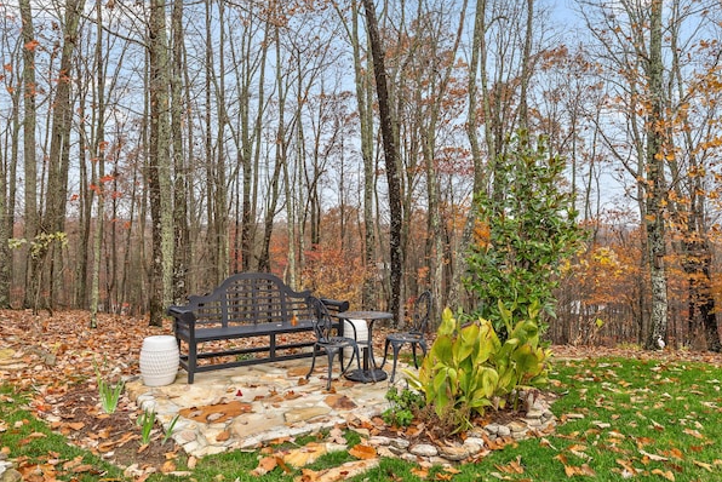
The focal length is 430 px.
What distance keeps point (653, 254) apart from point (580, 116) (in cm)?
751

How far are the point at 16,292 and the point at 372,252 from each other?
14.8 m

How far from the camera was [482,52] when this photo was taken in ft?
29.7

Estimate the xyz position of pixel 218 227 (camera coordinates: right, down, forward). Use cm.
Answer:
(-456, -44, 1374)

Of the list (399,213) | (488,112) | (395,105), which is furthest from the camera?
(395,105)

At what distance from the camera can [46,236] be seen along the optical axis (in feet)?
21.7

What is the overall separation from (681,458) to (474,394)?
1.30 metres

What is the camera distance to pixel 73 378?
170 inches

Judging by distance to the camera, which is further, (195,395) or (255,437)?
(195,395)

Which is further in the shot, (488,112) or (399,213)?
(488,112)

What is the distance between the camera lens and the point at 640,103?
781 centimetres

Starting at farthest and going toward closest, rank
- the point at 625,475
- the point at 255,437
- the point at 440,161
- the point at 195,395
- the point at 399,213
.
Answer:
the point at 440,161, the point at 399,213, the point at 195,395, the point at 255,437, the point at 625,475

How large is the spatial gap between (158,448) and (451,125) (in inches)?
511

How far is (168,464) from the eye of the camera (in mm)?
2660

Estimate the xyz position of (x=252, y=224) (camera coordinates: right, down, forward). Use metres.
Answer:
(-3.50, -0.53, 13.88)

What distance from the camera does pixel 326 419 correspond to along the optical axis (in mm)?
3313

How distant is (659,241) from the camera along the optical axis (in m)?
7.79

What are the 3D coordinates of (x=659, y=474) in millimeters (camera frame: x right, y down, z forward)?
(1770, 1382, 2522)

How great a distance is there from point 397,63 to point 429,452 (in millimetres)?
10003

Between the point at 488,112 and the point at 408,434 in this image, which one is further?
the point at 488,112

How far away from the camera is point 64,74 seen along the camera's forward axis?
7220 mm

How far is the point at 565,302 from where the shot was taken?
15.6 metres

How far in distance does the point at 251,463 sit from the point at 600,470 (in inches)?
84.5
